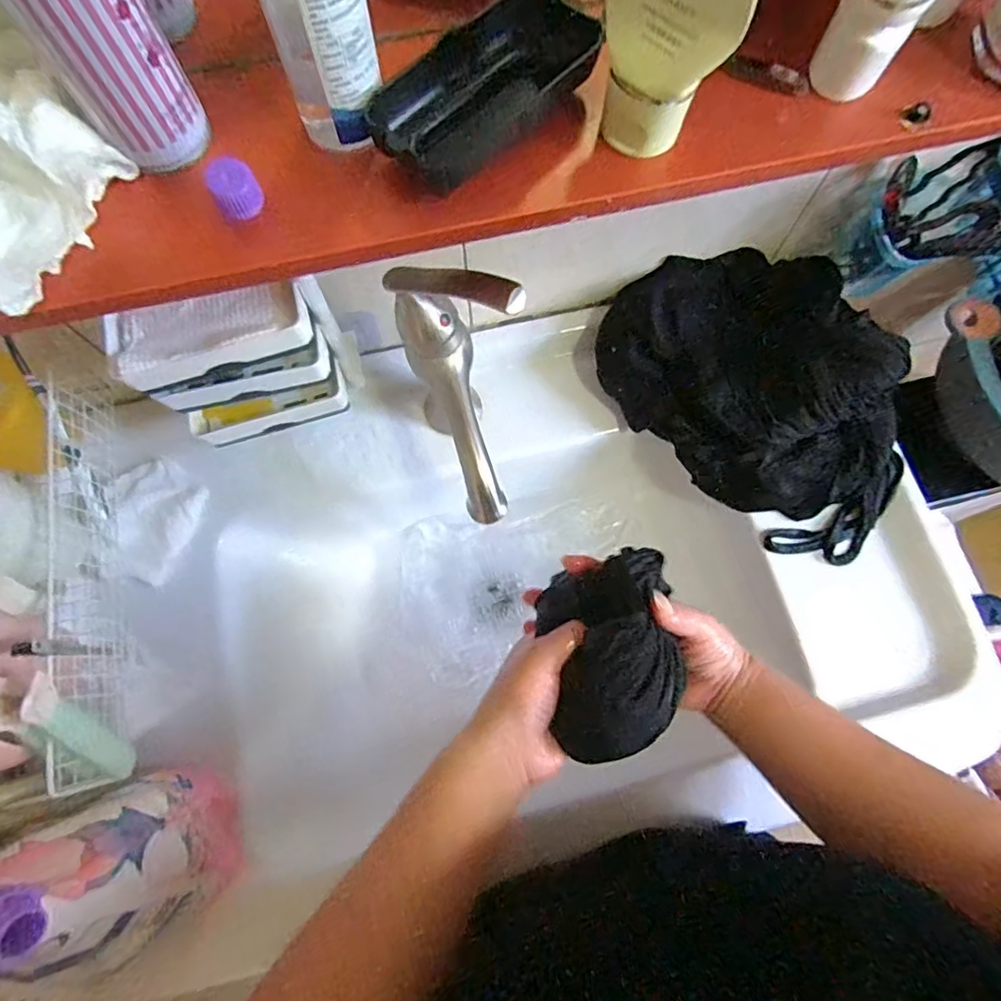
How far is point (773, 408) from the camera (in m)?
0.45
